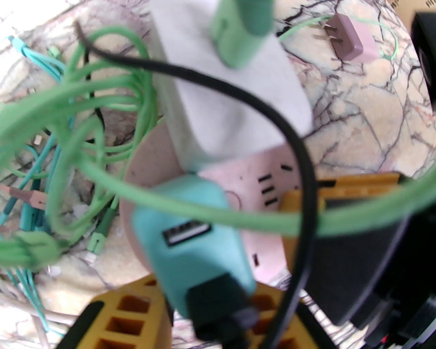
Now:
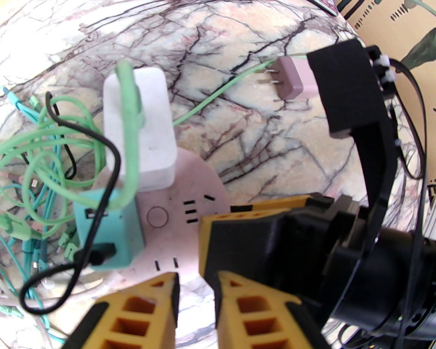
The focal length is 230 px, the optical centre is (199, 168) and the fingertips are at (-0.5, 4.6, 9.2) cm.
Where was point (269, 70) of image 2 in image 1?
[326, 25]
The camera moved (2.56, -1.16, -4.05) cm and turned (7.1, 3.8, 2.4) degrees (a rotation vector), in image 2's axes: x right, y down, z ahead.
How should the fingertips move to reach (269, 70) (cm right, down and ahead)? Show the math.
Match in image 1: (326, 25)
Lens distortion: too large to triangulate
Depth ~ 20.0 cm
Right of the camera ~ 6.9 cm
Down from the camera ~ -9.6 cm
Offset = (right, down, depth) - fingertips = (6.9, -9.6, 20.0) - (-0.5, 4.6, 9.2) = (7.4, -14.2, 10.8) cm
Between the fingers? no
